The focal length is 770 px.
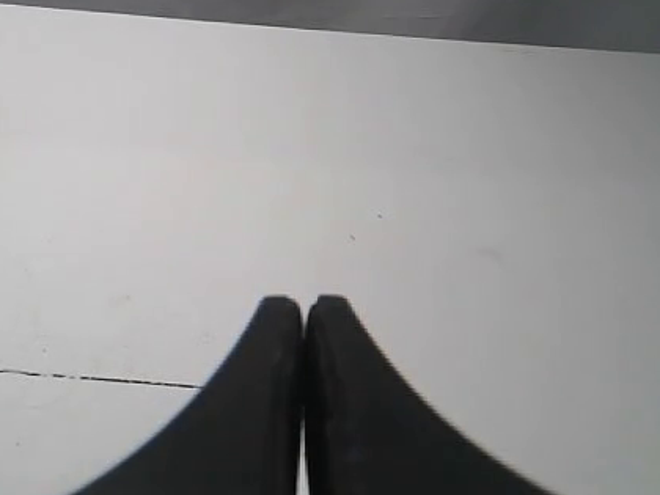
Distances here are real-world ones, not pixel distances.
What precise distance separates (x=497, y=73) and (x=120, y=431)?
17.07 inches

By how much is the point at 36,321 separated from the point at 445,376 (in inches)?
7.51

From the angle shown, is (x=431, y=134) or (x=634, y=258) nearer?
(x=634, y=258)

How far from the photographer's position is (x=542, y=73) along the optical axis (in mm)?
633

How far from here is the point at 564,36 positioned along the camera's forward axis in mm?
970

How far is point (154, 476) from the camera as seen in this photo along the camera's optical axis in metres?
0.068

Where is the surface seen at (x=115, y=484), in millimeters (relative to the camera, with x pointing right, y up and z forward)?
(-18, -20, 67)

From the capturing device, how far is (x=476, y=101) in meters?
0.582

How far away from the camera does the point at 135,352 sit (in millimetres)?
354

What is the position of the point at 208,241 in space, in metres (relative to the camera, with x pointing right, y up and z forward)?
(-0.067, 0.003, 0.422)

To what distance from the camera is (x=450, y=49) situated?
25.72 inches

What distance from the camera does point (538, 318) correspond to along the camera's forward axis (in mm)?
400

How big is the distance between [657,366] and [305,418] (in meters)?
0.317

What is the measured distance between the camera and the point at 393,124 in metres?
0.542

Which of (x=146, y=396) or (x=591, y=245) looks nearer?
(x=146, y=396)

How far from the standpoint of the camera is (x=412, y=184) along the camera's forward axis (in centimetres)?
48.6

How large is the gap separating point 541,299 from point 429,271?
2.28 inches

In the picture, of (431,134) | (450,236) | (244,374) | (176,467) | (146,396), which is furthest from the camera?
(431,134)

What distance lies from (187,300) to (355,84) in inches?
10.63

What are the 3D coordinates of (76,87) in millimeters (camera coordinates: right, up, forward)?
(-183, 115, 543)

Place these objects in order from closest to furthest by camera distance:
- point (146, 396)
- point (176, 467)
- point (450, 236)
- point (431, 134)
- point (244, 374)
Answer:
point (176, 467) < point (244, 374) < point (146, 396) < point (450, 236) < point (431, 134)

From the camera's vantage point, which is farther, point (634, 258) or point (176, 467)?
point (634, 258)

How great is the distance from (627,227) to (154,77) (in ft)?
1.120
